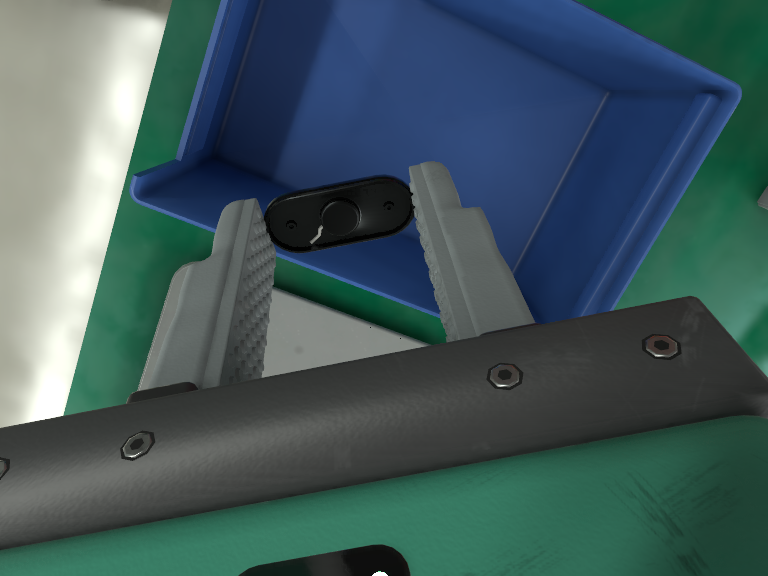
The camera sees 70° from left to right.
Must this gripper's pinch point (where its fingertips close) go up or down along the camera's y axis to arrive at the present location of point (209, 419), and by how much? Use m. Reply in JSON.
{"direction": "down", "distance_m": 0.041}

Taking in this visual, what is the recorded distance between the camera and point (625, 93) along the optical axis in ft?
1.099

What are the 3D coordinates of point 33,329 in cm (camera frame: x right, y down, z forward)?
(-75.9, 9.0, 119.1)

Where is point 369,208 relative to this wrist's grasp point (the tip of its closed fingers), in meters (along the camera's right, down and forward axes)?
(0.009, 0.000, -0.002)

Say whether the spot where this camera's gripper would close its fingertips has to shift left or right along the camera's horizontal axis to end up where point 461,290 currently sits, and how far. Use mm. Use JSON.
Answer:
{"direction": "right", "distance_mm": 28}

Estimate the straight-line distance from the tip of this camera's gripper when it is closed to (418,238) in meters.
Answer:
0.223

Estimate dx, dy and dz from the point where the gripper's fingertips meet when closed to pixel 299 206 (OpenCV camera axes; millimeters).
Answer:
(-11, -1, -5)

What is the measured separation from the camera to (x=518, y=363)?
0.074 metres

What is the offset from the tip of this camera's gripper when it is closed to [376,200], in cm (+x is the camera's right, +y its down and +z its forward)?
(1.1, -0.2, -0.4)

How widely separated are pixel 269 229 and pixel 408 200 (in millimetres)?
41

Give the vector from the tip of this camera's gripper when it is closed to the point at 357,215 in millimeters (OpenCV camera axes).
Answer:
(5, 2, -4)

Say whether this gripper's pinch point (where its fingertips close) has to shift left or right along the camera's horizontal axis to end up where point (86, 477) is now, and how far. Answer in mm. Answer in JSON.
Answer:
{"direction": "left", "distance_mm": 26}

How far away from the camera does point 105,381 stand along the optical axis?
41.7cm

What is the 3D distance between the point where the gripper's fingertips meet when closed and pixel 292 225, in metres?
0.015

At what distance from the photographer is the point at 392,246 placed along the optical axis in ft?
1.129

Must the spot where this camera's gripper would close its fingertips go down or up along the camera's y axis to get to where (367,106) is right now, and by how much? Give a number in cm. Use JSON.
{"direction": "up", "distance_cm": 9.3}

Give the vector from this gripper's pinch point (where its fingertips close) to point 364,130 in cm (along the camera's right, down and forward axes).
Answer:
(0.0, -7.9, 19.4)

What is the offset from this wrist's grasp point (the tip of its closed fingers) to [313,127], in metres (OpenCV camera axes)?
(-0.032, -0.081, 0.192)

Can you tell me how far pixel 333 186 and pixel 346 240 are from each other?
0.060ft

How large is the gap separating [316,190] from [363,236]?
2.1 centimetres
